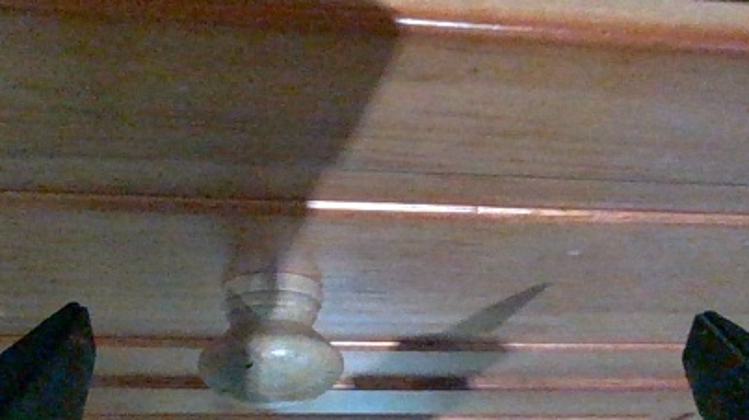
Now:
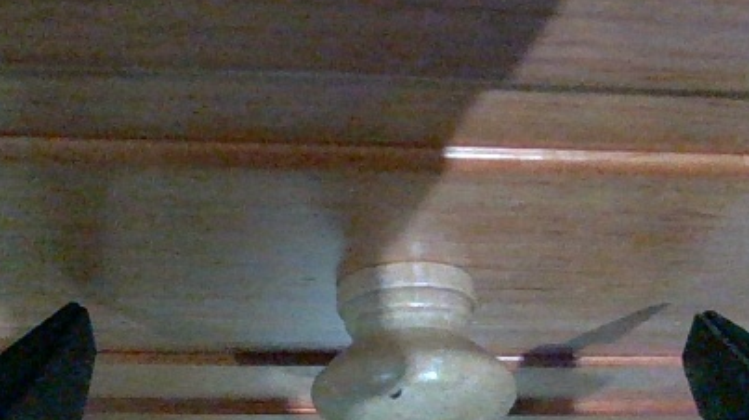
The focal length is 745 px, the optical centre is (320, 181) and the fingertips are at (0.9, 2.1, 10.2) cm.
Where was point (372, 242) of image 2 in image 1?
[236, 259]
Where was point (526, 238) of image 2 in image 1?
[348, 258]
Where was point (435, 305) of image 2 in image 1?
[285, 303]
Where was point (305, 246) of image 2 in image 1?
[197, 261]
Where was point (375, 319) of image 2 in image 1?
[243, 313]
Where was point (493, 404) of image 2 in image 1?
[320, 373]
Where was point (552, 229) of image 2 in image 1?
[359, 254]
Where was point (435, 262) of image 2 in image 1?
[287, 272]
